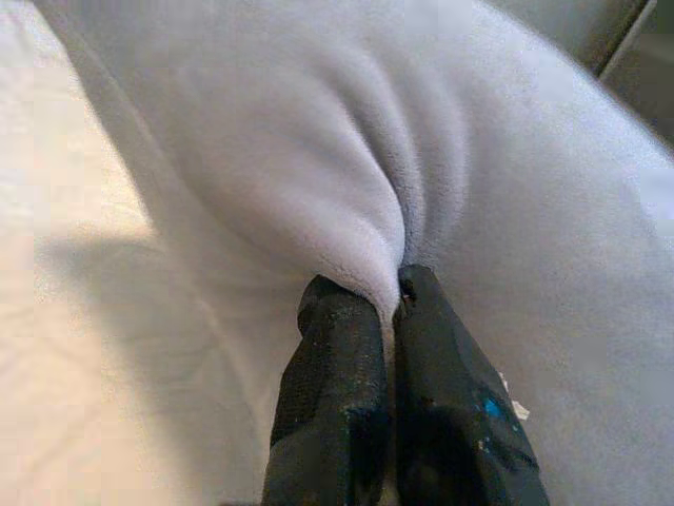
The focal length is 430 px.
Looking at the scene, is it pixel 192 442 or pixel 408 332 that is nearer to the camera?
pixel 408 332

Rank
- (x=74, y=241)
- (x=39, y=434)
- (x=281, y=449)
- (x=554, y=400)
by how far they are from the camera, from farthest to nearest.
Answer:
(x=74, y=241), (x=39, y=434), (x=554, y=400), (x=281, y=449)

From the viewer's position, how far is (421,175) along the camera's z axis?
0.10 m

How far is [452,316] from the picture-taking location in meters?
0.07

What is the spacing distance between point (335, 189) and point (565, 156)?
59mm

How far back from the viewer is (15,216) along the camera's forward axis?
357 mm

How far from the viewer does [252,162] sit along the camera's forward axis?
0.10 metres

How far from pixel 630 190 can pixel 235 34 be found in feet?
0.35

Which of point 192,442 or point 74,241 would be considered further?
point 74,241

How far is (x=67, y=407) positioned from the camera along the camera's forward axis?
254 millimetres

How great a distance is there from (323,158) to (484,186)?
40 millimetres

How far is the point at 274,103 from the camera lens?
10.1cm

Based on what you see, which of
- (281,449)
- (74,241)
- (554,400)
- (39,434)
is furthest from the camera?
(74,241)

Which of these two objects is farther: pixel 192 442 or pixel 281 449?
pixel 192 442

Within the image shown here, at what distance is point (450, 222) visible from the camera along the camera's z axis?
0.10 meters

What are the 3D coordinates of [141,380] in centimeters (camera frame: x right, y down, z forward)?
(-13.1, 8.1, 27.9)

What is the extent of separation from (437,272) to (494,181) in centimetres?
2.6

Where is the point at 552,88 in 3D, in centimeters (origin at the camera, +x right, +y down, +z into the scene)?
(5.5, -4.4, 11.1)

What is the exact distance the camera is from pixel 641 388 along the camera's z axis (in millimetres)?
86

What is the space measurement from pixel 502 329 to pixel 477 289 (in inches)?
0.42

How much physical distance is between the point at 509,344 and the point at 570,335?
0.01m

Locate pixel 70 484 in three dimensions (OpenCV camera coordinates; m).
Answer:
(-0.143, 0.121, 0.226)

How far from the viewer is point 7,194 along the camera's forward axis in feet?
1.23
